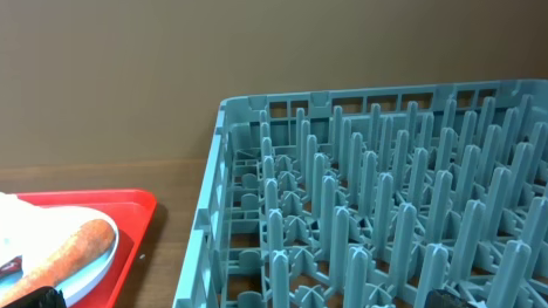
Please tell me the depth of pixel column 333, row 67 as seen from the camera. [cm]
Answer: Approximately 58.9 centimetres.
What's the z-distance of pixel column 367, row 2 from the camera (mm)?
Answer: Approximately 554 millimetres.
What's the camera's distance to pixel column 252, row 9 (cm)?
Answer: Approximately 54.4 centimetres.
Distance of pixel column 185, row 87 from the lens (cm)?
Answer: Approximately 58.3 centimetres.
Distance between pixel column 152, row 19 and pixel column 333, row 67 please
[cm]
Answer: Approximately 27.5 centimetres.
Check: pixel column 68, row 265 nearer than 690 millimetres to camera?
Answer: Yes.
